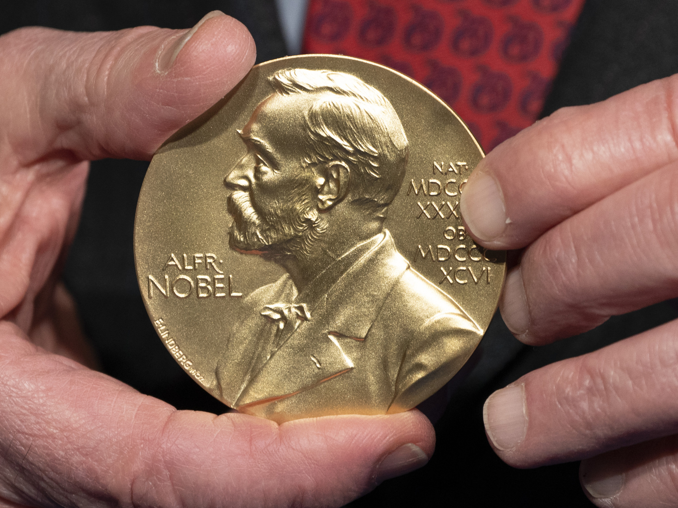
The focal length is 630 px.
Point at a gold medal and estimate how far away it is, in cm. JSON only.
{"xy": [316, 243], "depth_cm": 11.4}
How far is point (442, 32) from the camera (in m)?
0.15
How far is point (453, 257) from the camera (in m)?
0.11
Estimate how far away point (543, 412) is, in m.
0.11
